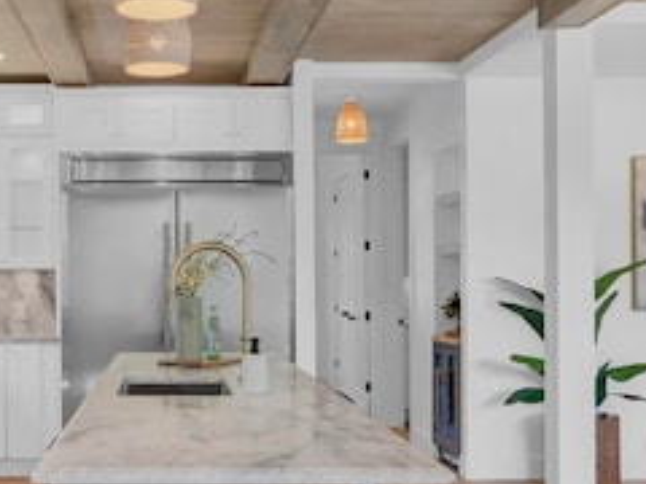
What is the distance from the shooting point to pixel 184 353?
3.39m

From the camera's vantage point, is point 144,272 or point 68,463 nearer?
point 68,463

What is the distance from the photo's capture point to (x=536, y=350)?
6.10 meters

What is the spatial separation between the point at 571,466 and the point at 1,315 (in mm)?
3700

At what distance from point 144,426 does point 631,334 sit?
484 centimetres

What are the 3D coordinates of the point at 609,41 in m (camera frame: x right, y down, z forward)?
(1.48, -1.05, 5.24)

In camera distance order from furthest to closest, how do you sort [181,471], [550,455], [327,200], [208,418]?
[327,200]
[550,455]
[208,418]
[181,471]

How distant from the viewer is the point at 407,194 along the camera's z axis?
760 cm

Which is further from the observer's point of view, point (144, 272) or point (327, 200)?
point (327, 200)

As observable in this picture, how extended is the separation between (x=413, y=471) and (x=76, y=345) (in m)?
4.34

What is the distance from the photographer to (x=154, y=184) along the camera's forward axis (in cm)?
592

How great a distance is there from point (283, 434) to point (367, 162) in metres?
6.18

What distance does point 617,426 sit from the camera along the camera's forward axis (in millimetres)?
5760

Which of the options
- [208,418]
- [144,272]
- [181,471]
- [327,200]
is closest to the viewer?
[181,471]

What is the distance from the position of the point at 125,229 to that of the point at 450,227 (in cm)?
272

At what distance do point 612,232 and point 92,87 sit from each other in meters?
3.56

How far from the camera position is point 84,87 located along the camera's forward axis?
589cm

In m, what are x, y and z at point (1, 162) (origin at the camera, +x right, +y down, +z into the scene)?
(-2.12, -0.53, 5.81)

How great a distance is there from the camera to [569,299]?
484 centimetres

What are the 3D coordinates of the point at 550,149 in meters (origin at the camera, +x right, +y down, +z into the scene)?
(1.12, -0.46, 4.93)

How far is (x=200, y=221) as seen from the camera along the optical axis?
5.94 metres

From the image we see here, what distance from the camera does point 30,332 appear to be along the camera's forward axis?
6.03m

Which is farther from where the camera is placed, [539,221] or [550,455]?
[539,221]
